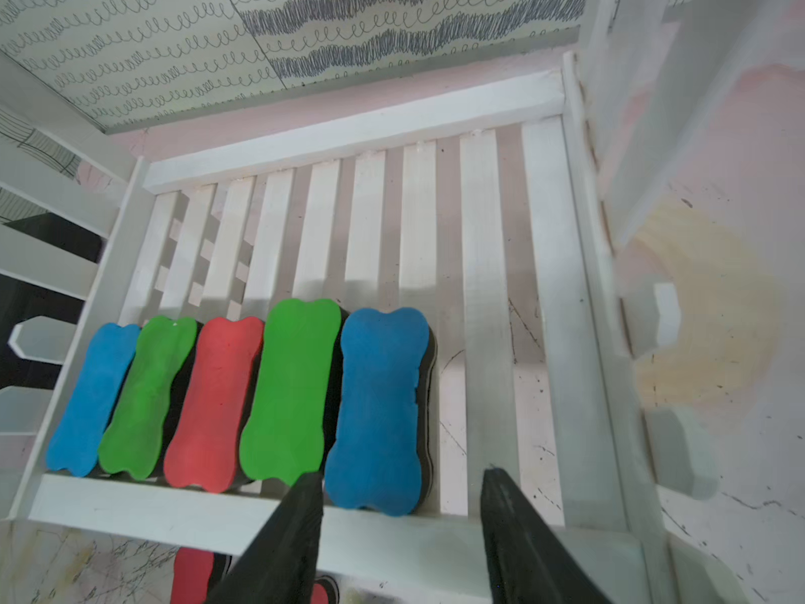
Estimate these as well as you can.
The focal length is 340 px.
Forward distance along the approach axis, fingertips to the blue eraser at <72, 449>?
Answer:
Approximately 0.05 metres
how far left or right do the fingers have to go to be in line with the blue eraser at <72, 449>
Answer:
Left by 0.16 metres
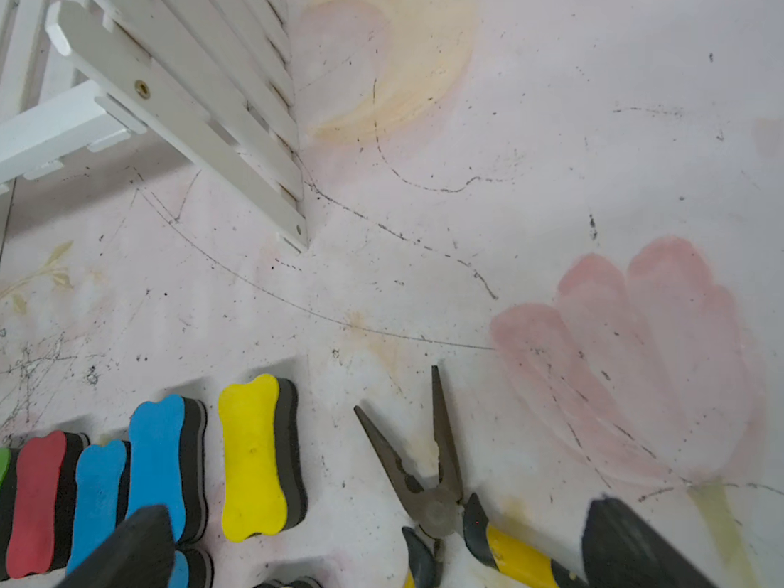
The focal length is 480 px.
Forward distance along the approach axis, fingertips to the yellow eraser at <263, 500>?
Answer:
Approximately 0.09 metres
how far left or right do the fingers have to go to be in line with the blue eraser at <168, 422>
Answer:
Left by 0.12 metres
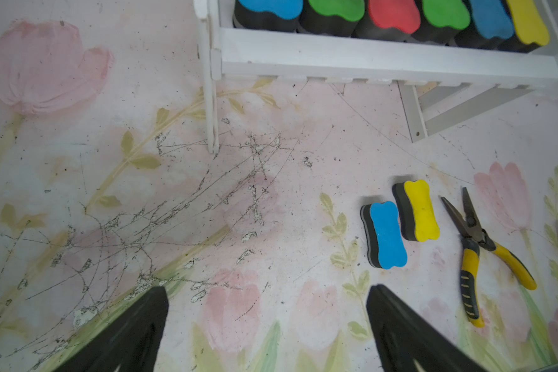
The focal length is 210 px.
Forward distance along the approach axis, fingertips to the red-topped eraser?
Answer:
Approximately 0.10 metres
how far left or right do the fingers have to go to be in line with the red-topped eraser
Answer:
Right by 0.08 metres
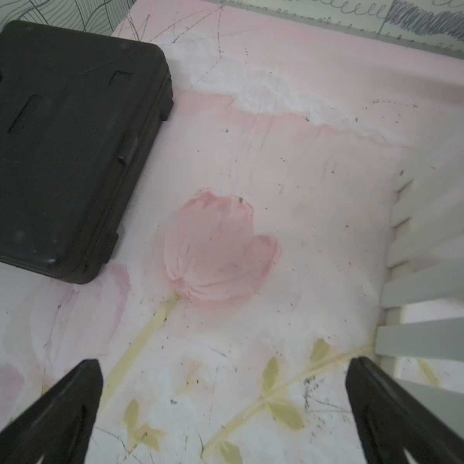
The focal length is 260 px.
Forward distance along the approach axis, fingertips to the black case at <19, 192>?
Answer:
Approximately 0.13 metres
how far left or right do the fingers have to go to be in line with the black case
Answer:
Left by 0.16 metres
